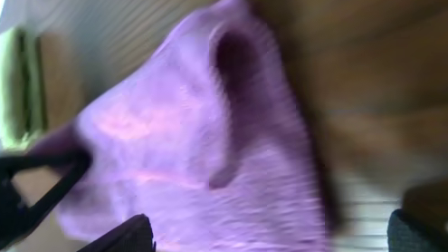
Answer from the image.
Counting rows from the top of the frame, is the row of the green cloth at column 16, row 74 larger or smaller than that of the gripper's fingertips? Smaller
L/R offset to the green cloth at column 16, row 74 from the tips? Left 32.3 cm
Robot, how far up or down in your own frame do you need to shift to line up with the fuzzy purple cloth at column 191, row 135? Up 0.3 cm
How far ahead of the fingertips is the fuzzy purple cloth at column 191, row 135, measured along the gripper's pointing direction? 6.6 cm
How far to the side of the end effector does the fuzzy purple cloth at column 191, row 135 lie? Left 3.8 cm
